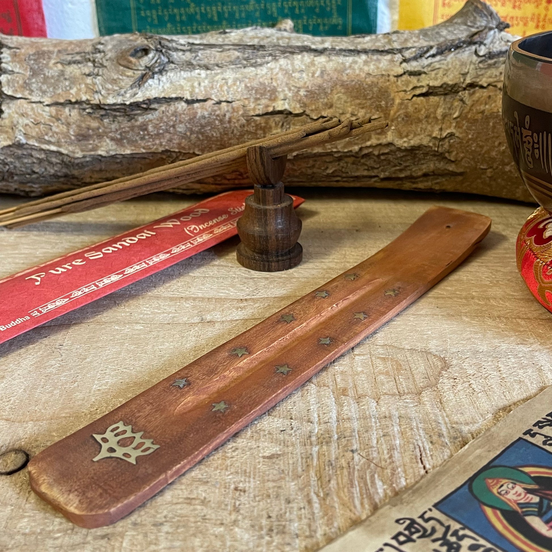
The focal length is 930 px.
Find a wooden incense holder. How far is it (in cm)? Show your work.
Location: (244, 376)
Endpoints: (52, 505), (486, 217)
Size in the image = sqrt((486 - 52)^2 + (505 - 217)^2) = 521 px
Physical size: about 19.0 cm
Distance = focal length * physical size / size in the image = 930 * 19.0 / 521 = 33.9 cm
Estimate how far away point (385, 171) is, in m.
0.51
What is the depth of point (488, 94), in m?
0.48
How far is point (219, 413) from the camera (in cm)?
32.6
